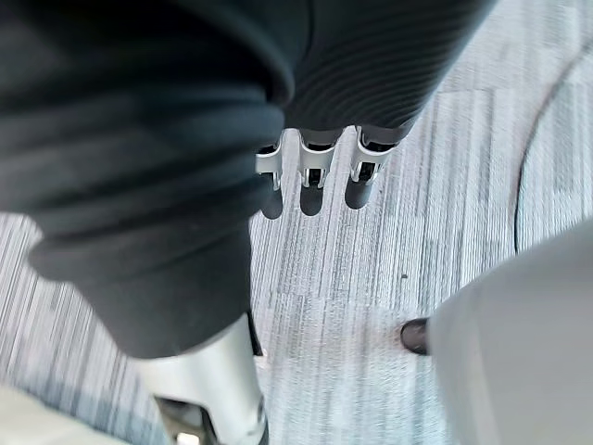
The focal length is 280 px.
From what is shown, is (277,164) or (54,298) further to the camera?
(54,298)

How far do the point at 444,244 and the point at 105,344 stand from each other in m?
0.838

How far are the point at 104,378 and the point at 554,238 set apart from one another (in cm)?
90.4

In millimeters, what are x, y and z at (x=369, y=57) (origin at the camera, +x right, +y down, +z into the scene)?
(19, -42, 67)

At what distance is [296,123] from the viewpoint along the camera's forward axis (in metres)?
0.093

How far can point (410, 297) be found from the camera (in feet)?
1.717

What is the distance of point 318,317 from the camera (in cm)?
56.3

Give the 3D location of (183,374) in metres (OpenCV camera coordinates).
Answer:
(-0.026, 0.034, 0.068)

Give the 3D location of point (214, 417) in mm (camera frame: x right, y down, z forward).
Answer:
(-20, 49, 74)

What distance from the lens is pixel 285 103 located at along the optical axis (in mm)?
70

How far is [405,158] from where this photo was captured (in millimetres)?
568

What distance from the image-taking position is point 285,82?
0.063m

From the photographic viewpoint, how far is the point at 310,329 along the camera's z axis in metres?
0.563

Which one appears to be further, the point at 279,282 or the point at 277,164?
the point at 279,282

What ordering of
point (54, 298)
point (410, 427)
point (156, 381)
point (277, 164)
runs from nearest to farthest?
point (156, 381), point (277, 164), point (410, 427), point (54, 298)

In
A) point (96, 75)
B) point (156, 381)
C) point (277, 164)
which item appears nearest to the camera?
point (96, 75)

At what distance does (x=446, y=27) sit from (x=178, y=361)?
0.317 feet

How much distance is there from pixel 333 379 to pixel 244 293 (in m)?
0.537

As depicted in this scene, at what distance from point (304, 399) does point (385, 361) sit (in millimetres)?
174

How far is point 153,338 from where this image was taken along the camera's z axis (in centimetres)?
6.4

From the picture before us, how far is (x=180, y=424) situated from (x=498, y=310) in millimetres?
167

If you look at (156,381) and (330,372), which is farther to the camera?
(330,372)

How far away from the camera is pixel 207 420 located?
2.89 inches
